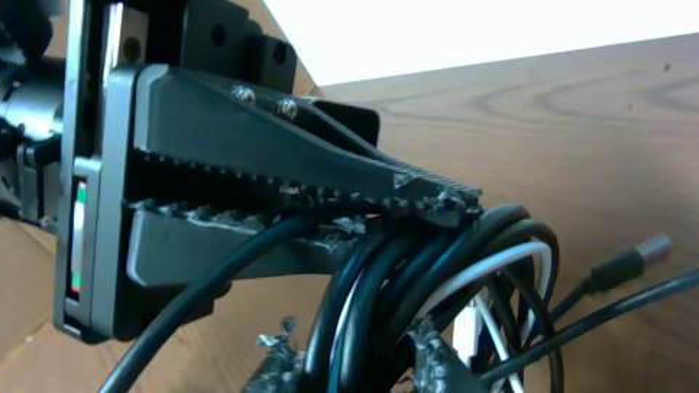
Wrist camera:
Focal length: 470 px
Let me know the depth of the surface at (418, 71). [centimeters] Digits only. Answer: 76.8
distance the surface at (418, 71) and the surface at (164, 145)
[centimeters] Digits only. Answer: 70.9
Checking: how far is the surface at (589, 357) from the surface at (298, 137)? [centimeters] Digits only. Answer: 24.7
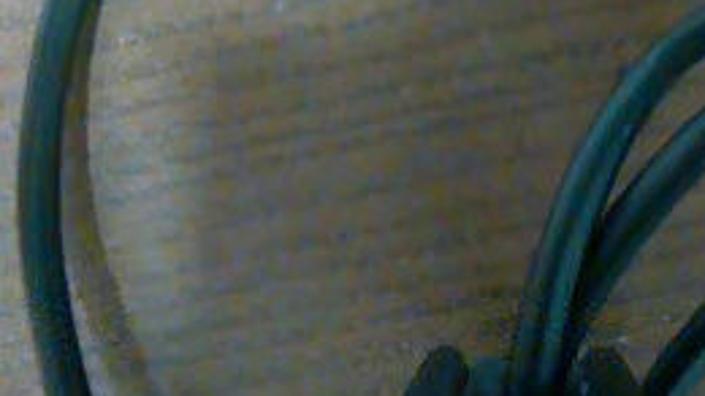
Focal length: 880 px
Let me know the depth of the surface at (77, 372). [centimeters] Digits only. Answer: 11.6
distance the surface at (220, 50) and the surface at (654, 123)
[centimeters] Digits only. Answer: 5.4
Checking: how far is the surface at (25, 261) from the surface at (272, 245)? [centimeters] Digits only. Answer: 2.9
